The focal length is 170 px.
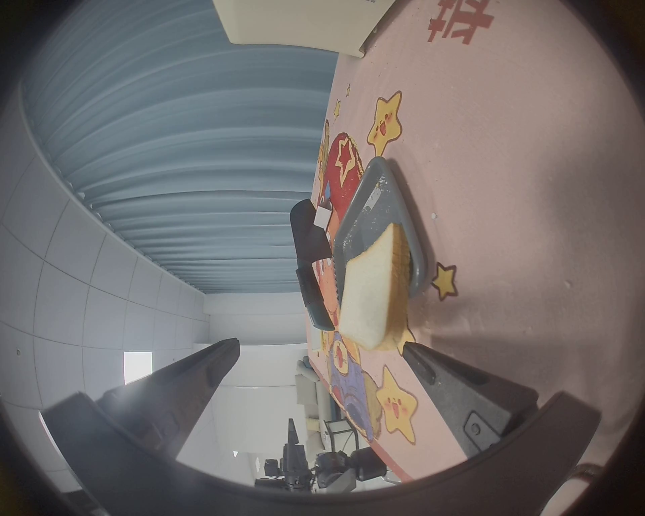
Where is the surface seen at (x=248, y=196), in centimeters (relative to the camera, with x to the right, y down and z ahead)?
(-51.7, -42.6, 111.5)

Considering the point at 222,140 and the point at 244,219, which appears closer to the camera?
the point at 222,140

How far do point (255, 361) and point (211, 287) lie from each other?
179.4cm

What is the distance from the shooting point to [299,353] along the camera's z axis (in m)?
3.372

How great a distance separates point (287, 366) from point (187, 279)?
2584 mm

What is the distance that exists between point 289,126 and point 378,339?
0.932 m

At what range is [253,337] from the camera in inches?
132.32

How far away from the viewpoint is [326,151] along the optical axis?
1.145 ft

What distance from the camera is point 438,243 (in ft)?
0.264

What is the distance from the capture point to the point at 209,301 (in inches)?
133.51

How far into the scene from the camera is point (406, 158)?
0.328ft

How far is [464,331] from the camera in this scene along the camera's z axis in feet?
0.203

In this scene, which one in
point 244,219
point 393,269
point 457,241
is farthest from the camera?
point 244,219

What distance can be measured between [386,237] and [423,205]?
1.14 inches

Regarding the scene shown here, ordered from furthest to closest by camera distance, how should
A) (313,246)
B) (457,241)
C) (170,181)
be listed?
(170,181), (313,246), (457,241)

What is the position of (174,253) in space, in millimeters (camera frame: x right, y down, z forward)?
(-1802, -49, 1729)

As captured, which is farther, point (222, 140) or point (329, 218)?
point (222, 140)

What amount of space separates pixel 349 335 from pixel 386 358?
4.4 cm

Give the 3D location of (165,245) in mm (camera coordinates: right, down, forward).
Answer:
(-1734, -137, 1517)

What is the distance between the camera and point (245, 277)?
2.635 metres

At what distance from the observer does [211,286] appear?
296.3cm

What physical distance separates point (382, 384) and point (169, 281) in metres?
3.293
